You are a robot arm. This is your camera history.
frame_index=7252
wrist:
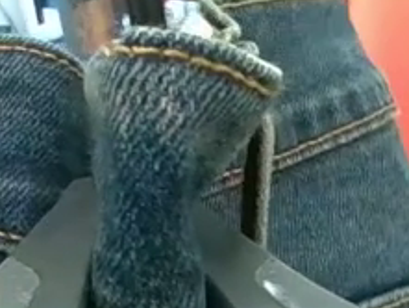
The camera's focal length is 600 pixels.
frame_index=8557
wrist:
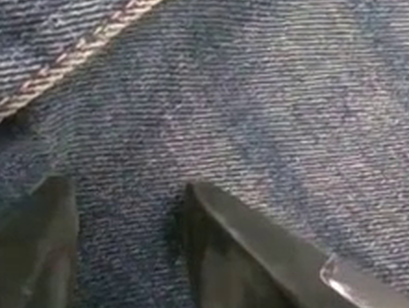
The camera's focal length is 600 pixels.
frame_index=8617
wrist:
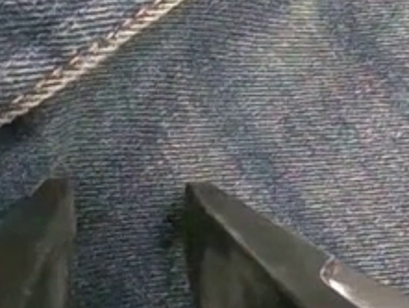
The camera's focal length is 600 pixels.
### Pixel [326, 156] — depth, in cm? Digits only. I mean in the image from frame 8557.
12.8

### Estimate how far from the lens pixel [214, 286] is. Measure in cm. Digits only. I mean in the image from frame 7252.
7.2

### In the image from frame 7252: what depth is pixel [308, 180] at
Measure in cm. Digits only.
14.7

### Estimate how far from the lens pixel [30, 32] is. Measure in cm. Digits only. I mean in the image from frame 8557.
9.5

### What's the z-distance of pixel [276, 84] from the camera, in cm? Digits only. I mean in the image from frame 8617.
13.2

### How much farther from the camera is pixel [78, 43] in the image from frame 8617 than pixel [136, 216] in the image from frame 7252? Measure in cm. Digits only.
3.2

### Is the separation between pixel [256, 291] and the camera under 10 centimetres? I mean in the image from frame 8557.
Yes.

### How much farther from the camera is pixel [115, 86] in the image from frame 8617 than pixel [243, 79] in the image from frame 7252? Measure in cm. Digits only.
4.6

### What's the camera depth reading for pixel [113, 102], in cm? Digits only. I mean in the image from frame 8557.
11.1

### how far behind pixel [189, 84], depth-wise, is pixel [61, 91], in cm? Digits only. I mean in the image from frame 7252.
4.5

